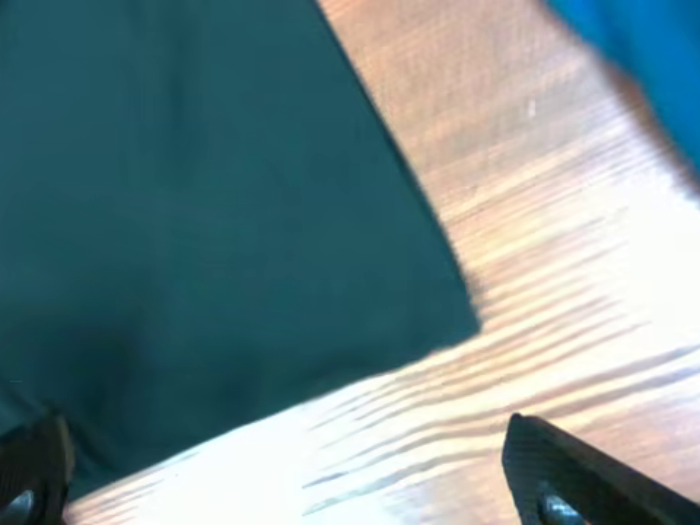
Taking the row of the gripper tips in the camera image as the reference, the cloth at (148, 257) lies above it.
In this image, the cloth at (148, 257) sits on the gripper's left.
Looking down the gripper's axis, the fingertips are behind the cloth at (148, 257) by 207mm.
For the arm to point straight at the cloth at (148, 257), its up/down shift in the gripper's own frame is 54mm down.
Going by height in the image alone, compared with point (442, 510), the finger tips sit higher.
